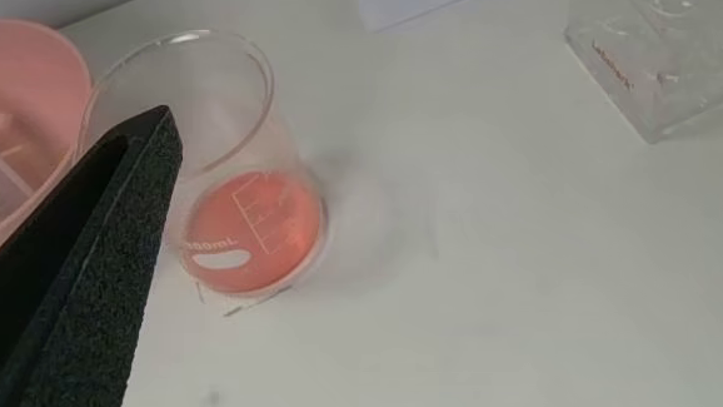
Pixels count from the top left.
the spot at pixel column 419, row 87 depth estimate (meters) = 0.452
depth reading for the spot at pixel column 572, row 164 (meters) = 0.406
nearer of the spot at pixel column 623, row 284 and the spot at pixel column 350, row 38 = spot at pixel column 623, row 284
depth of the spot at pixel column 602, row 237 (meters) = 0.382
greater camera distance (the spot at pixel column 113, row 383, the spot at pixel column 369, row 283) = spot at pixel column 369, row 283
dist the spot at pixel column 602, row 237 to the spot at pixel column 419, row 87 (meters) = 0.136
